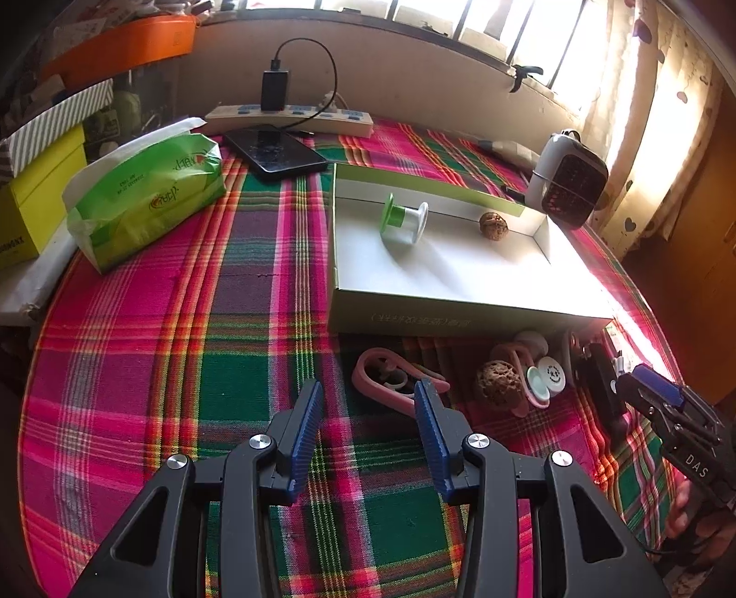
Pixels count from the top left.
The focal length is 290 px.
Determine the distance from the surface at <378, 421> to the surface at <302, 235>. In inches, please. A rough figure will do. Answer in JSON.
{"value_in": 6}

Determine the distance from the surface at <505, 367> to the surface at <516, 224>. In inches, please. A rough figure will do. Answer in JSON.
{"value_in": 8}

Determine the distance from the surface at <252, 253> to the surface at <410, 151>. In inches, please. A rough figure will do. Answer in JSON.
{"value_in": 12}

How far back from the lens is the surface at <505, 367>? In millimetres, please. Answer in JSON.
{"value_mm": 140}

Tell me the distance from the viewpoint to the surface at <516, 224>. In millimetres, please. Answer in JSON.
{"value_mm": 282}

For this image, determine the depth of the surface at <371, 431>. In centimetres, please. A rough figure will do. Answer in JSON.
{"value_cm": 13}

